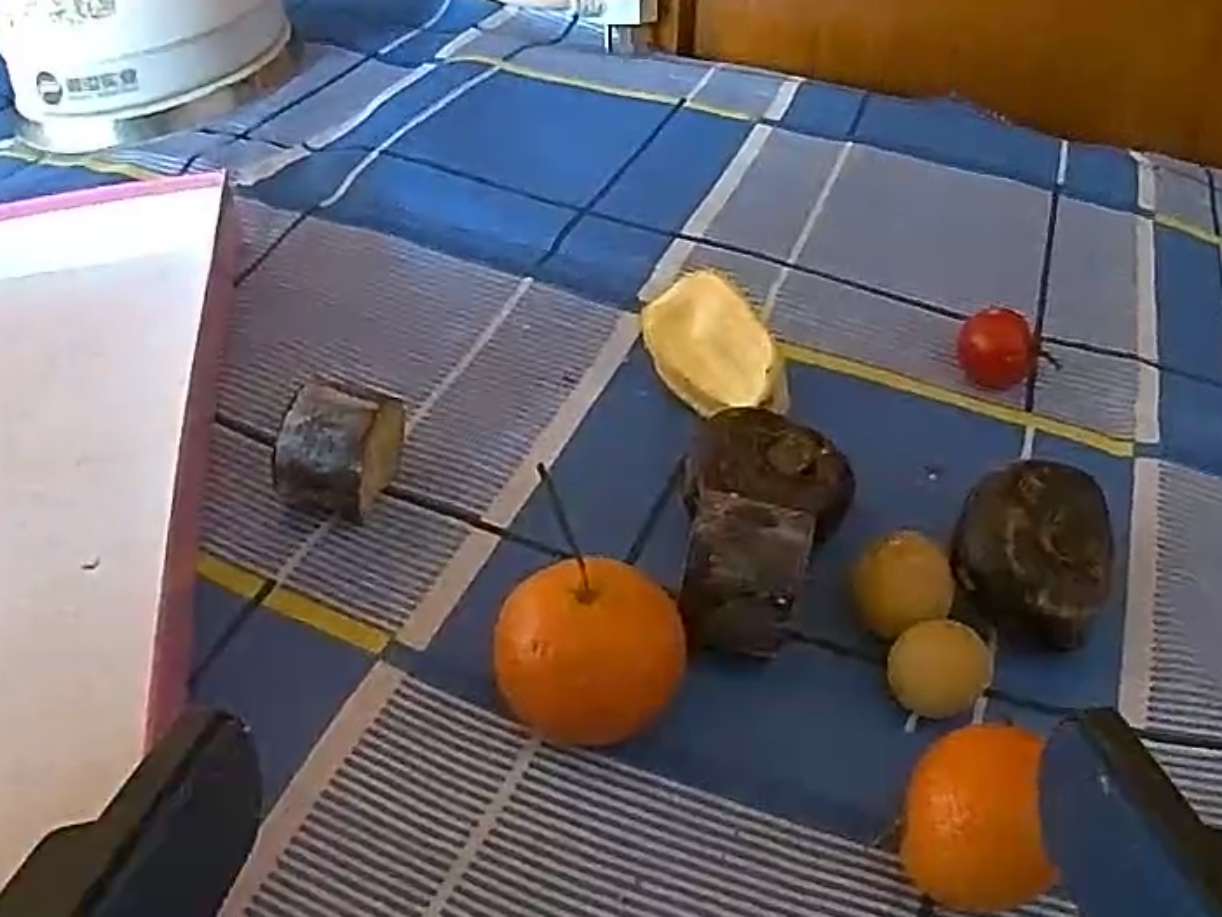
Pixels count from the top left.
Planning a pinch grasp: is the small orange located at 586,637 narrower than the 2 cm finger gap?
No.
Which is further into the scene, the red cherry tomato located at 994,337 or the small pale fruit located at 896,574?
the red cherry tomato
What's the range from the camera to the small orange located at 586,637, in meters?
Roughly 0.22 m from the viewpoint.
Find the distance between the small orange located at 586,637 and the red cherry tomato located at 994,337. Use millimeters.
About 181 mm.
